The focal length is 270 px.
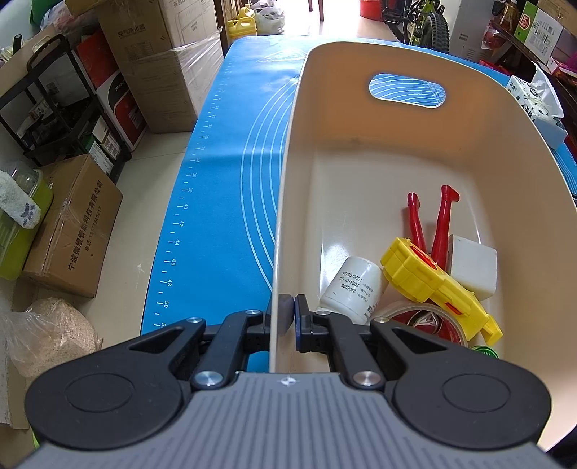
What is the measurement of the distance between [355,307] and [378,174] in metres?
0.150

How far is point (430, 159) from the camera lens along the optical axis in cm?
26.1

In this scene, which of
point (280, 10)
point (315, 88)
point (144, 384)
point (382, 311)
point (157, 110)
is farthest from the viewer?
point (280, 10)

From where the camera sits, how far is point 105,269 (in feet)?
2.302

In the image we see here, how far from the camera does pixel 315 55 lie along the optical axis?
0.582 ft

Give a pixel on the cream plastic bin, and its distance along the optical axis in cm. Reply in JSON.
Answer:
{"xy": [361, 119], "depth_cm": 24.8}

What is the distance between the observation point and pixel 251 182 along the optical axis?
259 mm

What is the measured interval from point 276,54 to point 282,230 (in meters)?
0.412

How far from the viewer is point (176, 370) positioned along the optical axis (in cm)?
6.2

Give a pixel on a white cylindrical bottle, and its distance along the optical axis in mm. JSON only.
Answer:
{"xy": [352, 289], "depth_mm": 168}

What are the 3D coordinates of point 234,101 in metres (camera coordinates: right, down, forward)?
(-0.074, -0.181, 0.323)

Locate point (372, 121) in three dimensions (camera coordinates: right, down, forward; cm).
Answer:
(8.5, -11.8, 24.8)

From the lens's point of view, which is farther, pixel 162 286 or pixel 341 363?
pixel 162 286

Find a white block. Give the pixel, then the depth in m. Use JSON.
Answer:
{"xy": [472, 267], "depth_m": 0.182}

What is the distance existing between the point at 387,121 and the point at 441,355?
247mm

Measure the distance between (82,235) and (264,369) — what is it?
0.735 m

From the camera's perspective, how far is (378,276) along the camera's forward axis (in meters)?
0.173

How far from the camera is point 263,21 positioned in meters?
1.209

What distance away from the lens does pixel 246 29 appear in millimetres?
1034

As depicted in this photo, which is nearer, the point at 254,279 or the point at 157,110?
the point at 254,279
